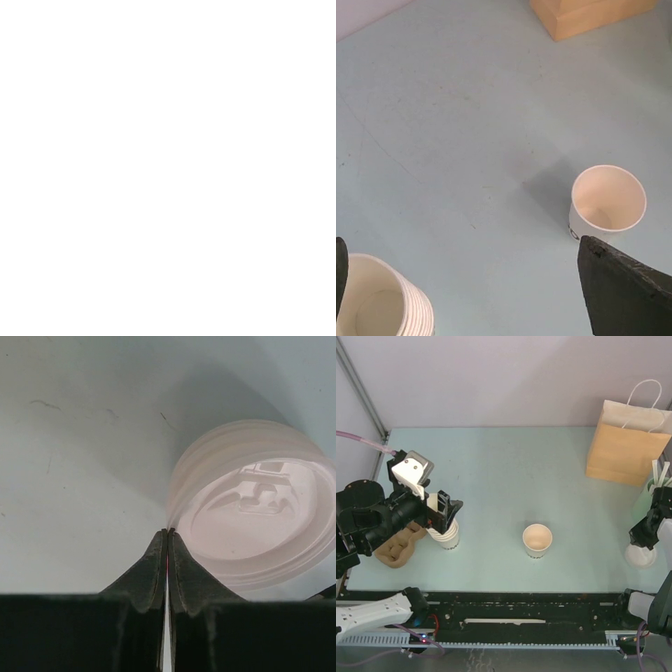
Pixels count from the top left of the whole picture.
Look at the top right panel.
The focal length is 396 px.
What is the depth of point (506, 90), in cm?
68.3
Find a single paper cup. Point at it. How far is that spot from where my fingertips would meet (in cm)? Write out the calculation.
Where the fingertips would meet: at (462, 244), depth ≈ 14.9 cm
Single paper cup: at (607, 205), depth ≈ 54.7 cm
Ahead = object depth - fingertip depth = 54.7 - 14.9 = 39.8 cm
Right of the fingertips ≈ 19.7 cm
Down from the fingertips ≈ -0.7 cm
Straight-line distance = sqrt(ahead^2 + right^2 + down^2) = sqrt(39.8^2 + 19.7^2 + (-0.7)^2) = 44.4 cm
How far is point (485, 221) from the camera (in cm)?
58.7
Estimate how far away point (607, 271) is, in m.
0.117
